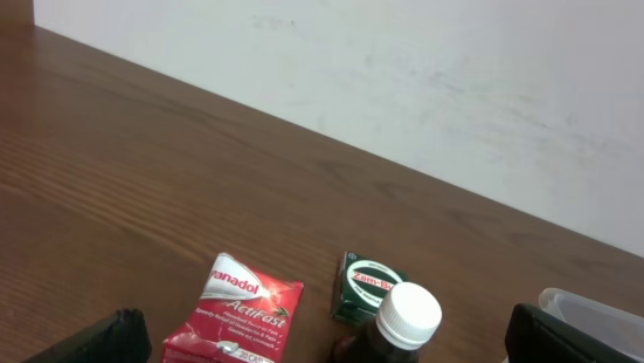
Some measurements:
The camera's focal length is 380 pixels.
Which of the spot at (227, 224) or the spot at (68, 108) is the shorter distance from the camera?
the spot at (227, 224)
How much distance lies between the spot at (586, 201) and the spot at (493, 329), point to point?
0.376 metres
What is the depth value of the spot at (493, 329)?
0.369 metres
